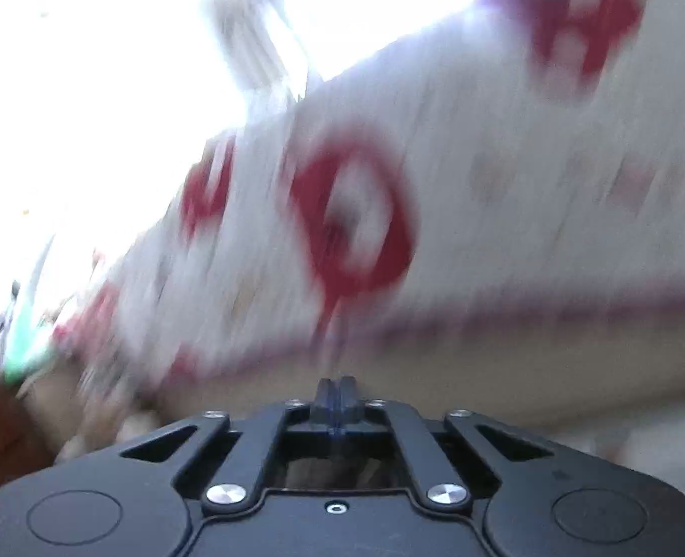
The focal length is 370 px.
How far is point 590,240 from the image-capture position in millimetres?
343

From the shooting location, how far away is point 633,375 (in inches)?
14.24

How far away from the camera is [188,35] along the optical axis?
164.4 centimetres

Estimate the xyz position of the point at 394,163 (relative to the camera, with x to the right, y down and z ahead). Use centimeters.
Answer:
(5.9, -13.3, 41.9)

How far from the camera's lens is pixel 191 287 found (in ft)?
2.206

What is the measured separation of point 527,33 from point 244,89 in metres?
1.640

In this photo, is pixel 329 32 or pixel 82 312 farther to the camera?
pixel 329 32

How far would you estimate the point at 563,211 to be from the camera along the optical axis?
0.350m

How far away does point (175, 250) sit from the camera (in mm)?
677

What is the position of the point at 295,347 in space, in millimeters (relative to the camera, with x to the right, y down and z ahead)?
(-73, 107, 576)

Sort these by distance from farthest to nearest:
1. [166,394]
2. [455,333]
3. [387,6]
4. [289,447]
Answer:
[387,6] > [166,394] > [455,333] > [289,447]

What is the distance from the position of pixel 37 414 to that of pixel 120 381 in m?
0.313

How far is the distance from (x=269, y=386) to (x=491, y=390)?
0.385 m

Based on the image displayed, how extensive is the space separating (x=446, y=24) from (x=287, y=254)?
0.367 metres

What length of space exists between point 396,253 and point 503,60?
10.28 inches

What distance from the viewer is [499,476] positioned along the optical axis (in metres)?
0.056

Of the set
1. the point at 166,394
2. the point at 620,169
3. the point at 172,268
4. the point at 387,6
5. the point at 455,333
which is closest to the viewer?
the point at 620,169

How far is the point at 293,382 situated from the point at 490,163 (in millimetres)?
453

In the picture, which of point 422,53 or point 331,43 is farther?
point 331,43

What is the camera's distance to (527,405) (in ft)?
1.452

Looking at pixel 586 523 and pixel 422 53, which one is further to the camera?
pixel 422 53

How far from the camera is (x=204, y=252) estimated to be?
0.628 metres

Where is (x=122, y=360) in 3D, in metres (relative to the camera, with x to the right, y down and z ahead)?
(-0.634, 0.227, 0.934)
